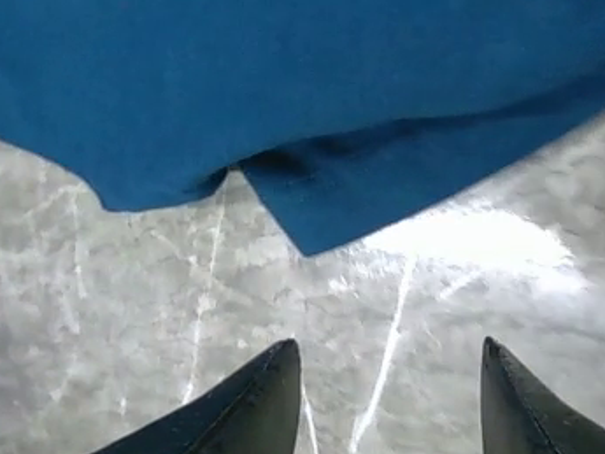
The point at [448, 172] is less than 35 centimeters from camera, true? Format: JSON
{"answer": true}
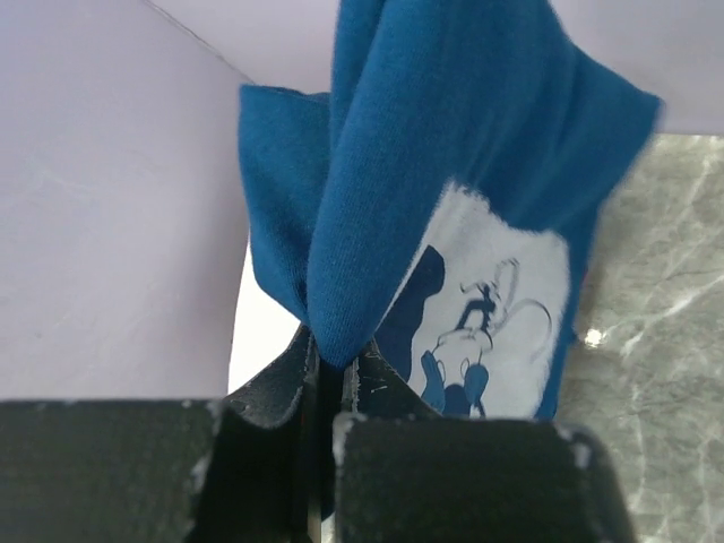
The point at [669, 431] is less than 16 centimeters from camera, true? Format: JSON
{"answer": false}
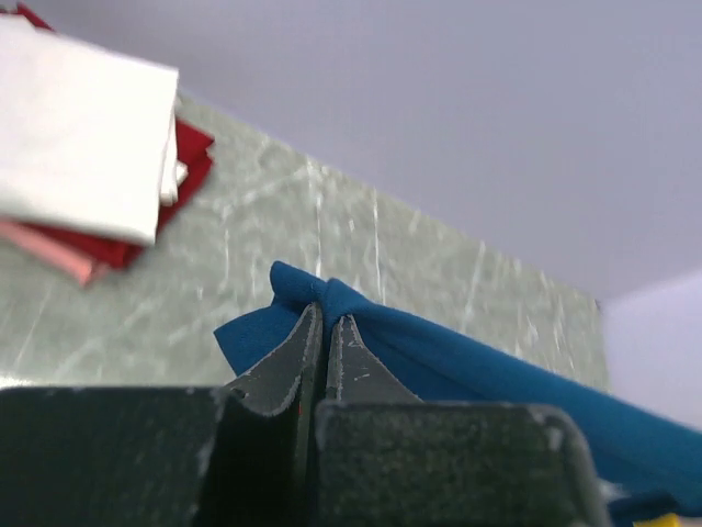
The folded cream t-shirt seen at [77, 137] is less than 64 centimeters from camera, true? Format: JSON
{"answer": true}
